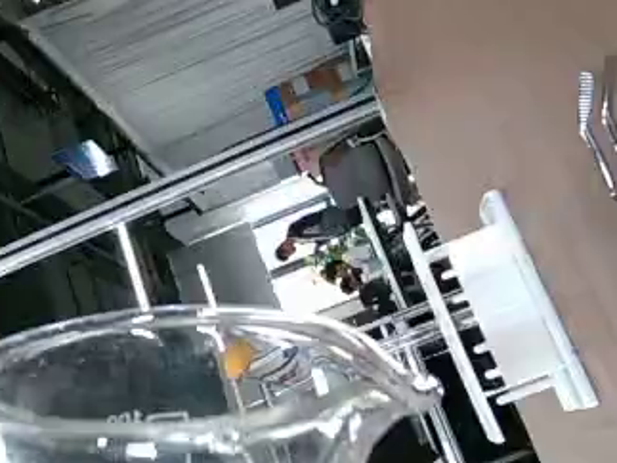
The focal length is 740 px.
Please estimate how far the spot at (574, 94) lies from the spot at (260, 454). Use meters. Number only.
0.393
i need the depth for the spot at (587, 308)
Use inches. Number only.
23.5
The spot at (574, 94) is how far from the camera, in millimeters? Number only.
449
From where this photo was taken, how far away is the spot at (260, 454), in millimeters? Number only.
111
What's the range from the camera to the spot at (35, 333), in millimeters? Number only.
151
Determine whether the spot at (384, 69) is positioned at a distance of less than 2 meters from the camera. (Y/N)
Y
